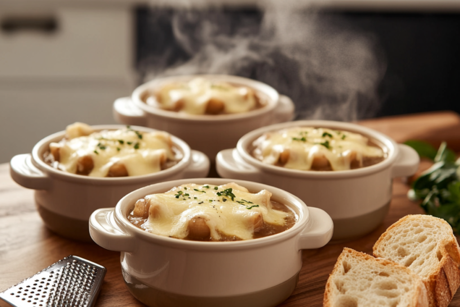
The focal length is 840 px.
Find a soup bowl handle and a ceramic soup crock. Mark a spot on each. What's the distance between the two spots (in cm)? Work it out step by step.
Soup bowl handle: pixel (235, 166), depth ≈ 69.1 cm
Ceramic soup crock: pixel (329, 187), depth ≈ 66.4 cm
Difference across the image ≈ 7.5 cm
Depth difference = 69.1 − 66.4 = 2.7 cm
Straight-line distance = √(difference across the image² + depth difference²) = √(7.5² + 2.7²) = 8.0 cm
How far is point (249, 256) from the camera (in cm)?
55.5
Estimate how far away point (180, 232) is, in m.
0.562
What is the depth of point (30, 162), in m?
0.684
